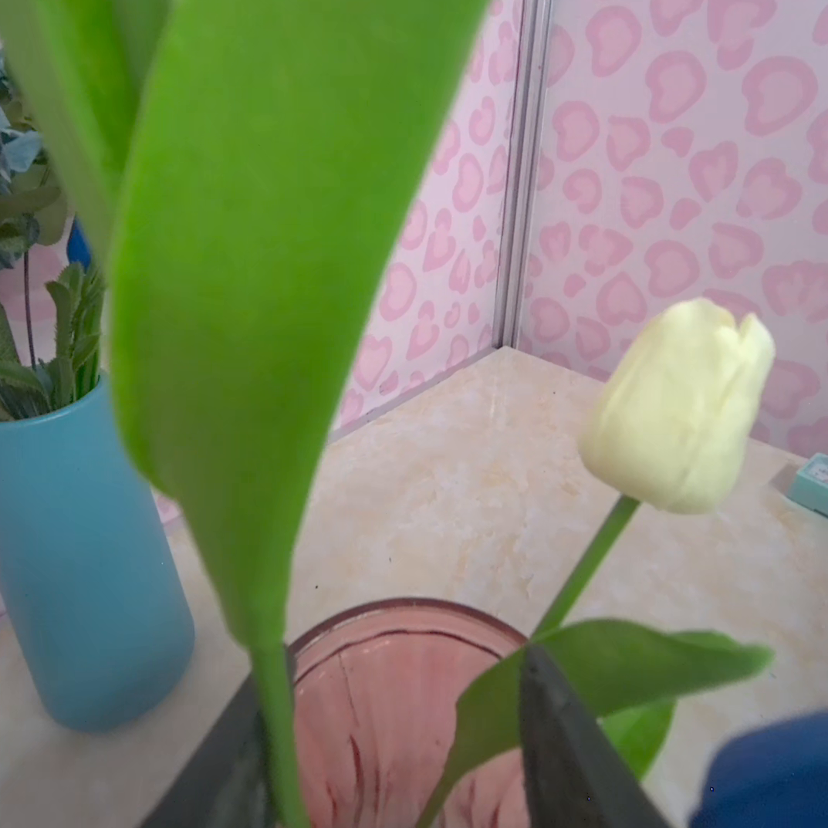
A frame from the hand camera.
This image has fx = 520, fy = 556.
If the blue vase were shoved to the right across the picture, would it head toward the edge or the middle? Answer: The middle.
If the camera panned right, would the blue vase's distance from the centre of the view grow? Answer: Yes.
